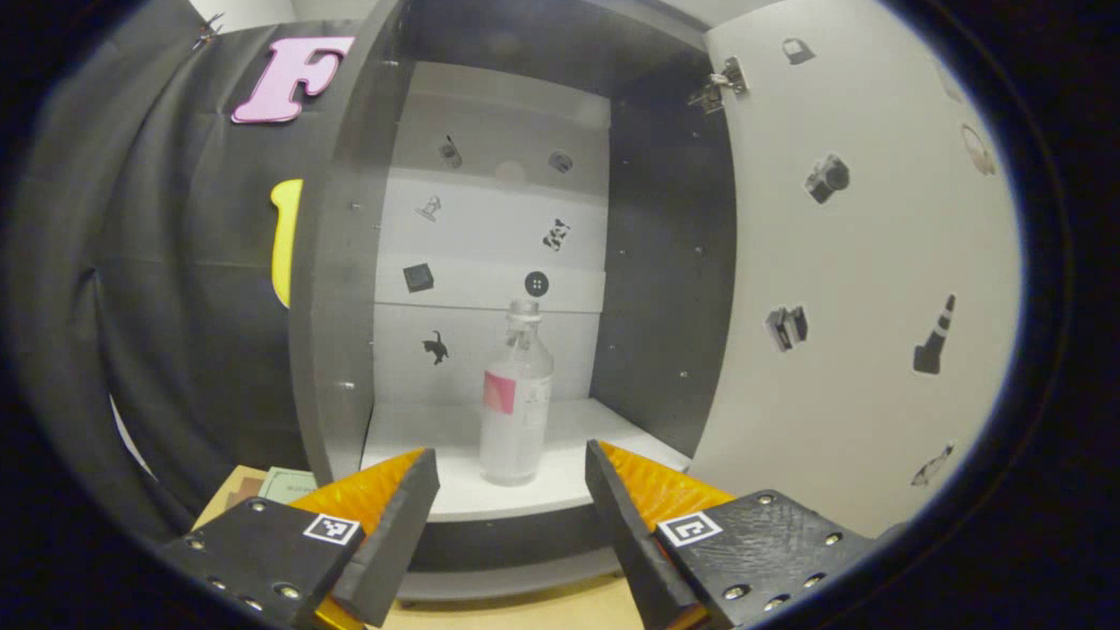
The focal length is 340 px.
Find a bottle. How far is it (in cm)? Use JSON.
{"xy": [520, 364], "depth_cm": 29.3}
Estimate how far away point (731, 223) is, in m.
0.295
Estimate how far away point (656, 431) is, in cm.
37.3
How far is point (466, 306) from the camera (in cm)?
47.2
